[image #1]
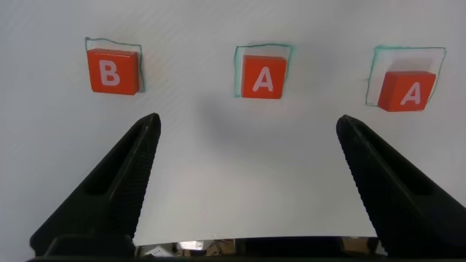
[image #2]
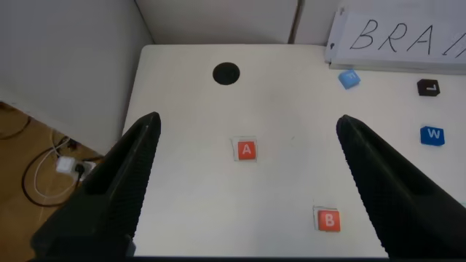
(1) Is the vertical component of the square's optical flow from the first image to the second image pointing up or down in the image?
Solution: down
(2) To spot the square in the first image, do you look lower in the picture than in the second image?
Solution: no
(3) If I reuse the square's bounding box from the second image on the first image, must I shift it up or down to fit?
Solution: up
